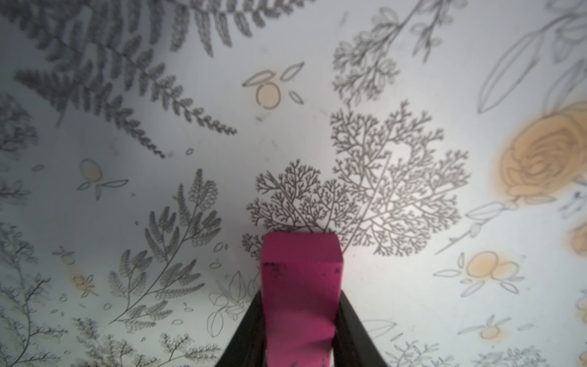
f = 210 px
Estimate the distance from the camera to the magenta block at (301, 264). Roughly is fine.
=> About 72mm.
In the gripper frame, how far must I translate up or down so I'm aligned with the magenta block at (301, 264)? Roughly is fine.
=> Up 32mm.
